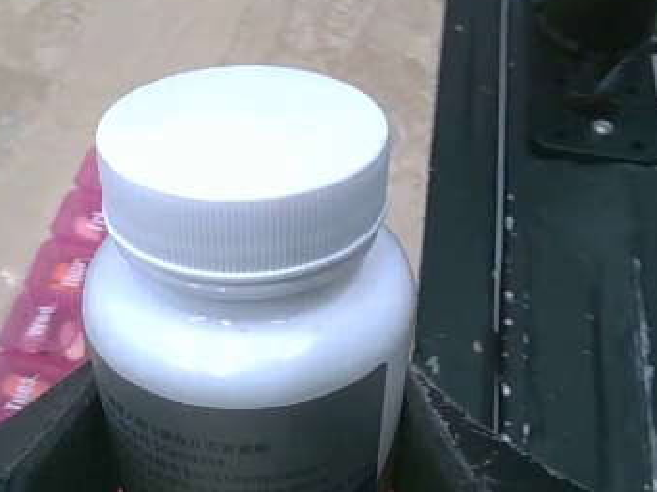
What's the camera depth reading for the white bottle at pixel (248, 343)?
92 millimeters
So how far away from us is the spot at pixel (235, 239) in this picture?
84 millimeters
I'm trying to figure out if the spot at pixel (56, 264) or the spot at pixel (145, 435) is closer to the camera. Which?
the spot at pixel (145, 435)
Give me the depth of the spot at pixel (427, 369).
334 millimeters
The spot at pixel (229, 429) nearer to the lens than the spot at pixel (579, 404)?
yes
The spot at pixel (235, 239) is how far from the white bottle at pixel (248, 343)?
15 millimeters
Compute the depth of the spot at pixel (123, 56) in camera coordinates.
428 millimeters
